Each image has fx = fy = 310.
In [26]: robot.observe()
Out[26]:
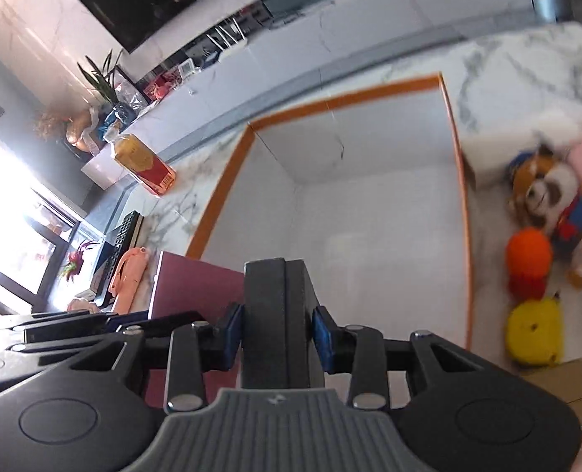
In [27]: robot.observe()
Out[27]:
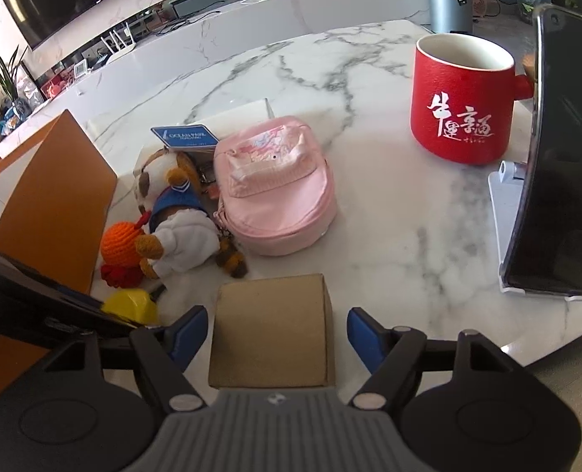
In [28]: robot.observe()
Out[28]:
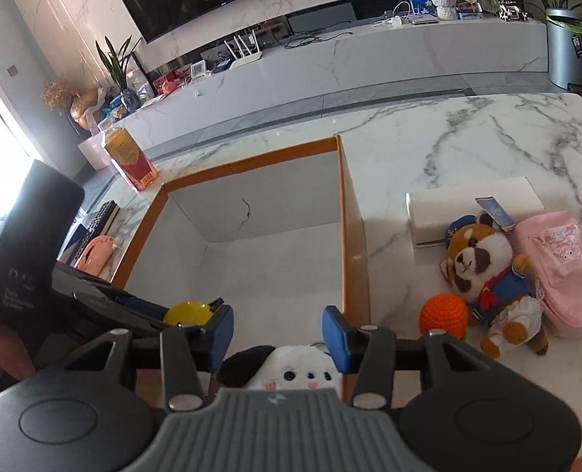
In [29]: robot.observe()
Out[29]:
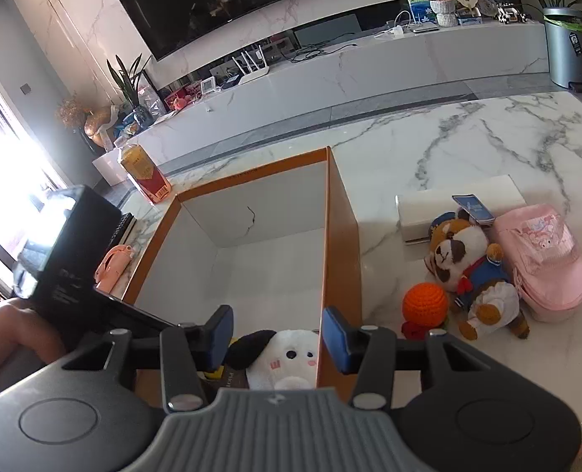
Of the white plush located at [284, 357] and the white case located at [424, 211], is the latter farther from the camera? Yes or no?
Yes.

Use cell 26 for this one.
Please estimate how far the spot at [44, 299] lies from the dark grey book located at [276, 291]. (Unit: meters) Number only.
2.719

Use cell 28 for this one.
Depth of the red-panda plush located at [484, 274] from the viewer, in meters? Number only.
0.214

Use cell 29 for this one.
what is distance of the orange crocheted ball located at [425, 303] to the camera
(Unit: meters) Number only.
0.244

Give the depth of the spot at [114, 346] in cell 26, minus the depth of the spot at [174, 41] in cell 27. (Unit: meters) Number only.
-1.315

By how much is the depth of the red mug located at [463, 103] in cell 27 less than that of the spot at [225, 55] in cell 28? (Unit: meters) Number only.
1.560

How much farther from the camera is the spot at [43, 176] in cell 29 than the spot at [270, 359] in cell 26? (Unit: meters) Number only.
2.048

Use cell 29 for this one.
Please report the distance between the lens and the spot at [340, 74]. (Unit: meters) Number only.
1.570

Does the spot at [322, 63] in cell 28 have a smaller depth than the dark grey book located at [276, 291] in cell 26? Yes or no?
No.

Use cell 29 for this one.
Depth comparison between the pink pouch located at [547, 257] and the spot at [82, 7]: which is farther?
spot at [82, 7]

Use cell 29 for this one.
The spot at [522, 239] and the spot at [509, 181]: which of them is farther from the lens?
spot at [509, 181]

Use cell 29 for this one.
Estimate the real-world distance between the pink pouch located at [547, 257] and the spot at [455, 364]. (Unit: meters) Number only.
0.231

